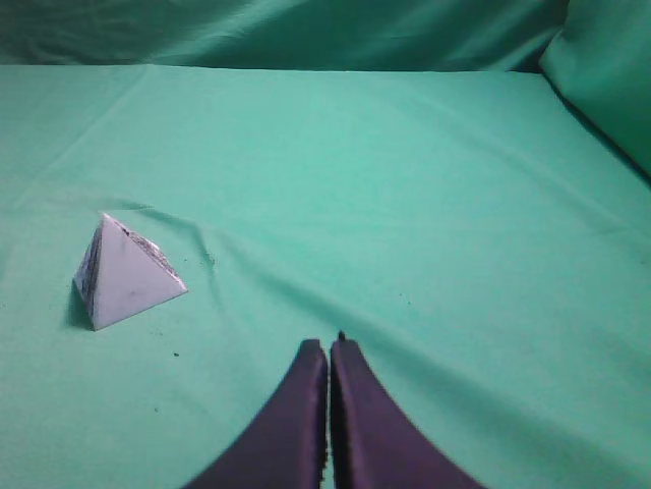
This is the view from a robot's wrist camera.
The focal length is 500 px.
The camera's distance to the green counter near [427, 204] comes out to four hundred seven millimetres.
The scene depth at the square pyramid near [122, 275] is three hundred fifteen millimetres.
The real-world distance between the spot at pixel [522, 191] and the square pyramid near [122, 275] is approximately three hundred fourteen millimetres.
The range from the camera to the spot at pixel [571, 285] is three hundred twenty-five millimetres.
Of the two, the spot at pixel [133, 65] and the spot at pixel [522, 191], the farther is the spot at pixel [133, 65].
